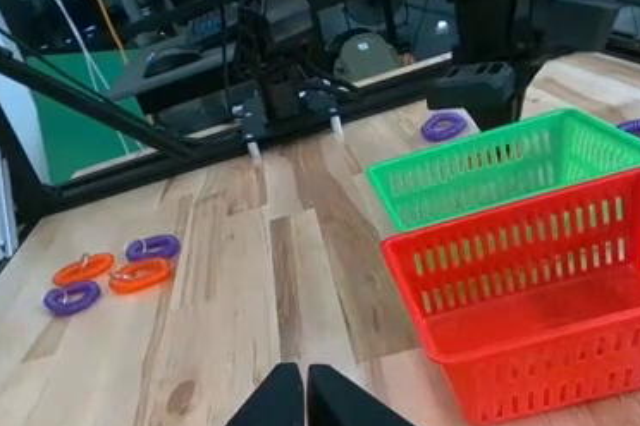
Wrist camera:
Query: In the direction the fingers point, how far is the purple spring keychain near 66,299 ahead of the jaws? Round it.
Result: 38cm
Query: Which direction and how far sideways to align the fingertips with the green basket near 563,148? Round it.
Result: 21cm right
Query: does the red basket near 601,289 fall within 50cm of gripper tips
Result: yep
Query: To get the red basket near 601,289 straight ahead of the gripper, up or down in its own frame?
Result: down
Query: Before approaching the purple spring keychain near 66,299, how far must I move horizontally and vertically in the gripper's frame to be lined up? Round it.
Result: 18cm left, 13cm down
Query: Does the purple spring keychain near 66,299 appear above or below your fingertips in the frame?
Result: above
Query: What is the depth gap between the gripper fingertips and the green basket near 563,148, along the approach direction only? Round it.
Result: 31cm
